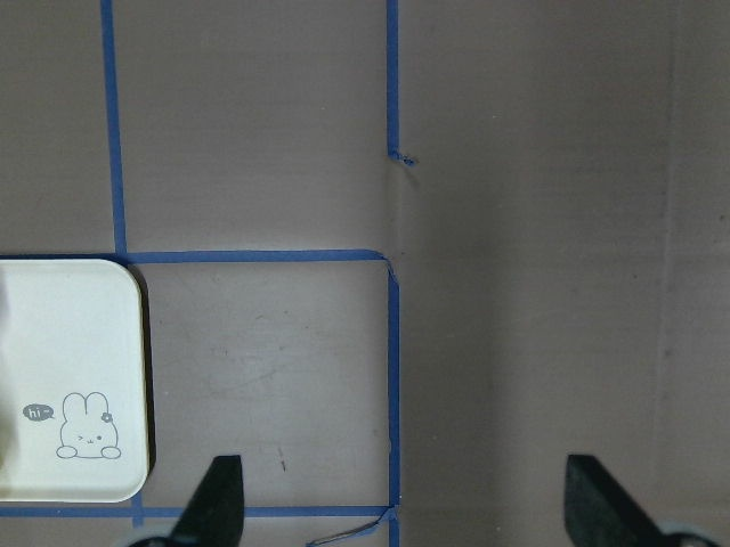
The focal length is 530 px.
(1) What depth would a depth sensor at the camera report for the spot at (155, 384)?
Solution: 48.4cm
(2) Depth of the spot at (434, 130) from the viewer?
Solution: 45.5cm
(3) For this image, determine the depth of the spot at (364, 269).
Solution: 47.0cm
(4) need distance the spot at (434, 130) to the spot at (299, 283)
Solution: 17.8cm
